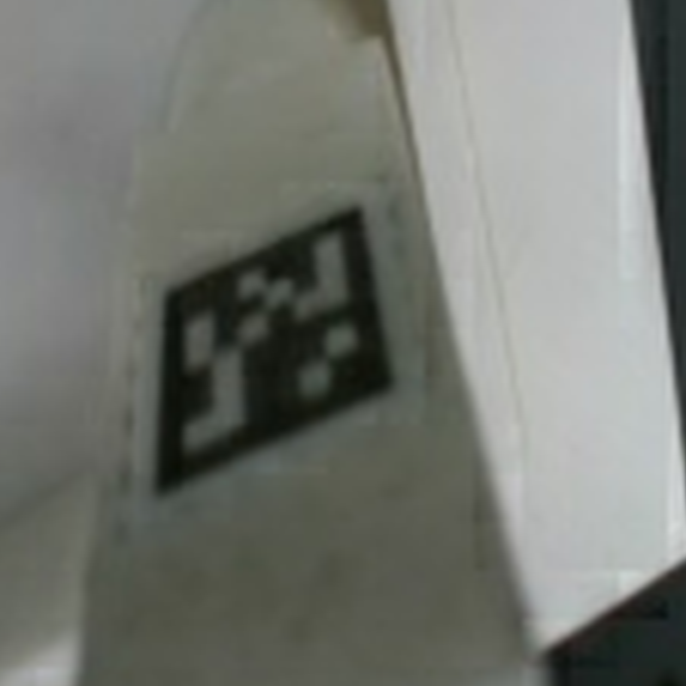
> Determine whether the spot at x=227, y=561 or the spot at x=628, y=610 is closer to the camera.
The spot at x=227, y=561
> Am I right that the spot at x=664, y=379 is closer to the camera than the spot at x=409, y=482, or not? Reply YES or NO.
NO
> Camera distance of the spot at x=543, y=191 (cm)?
Around 12.2cm
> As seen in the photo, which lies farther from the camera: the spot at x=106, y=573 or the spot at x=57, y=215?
The spot at x=57, y=215
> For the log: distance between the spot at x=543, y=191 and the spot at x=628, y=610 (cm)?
Around 7.2cm
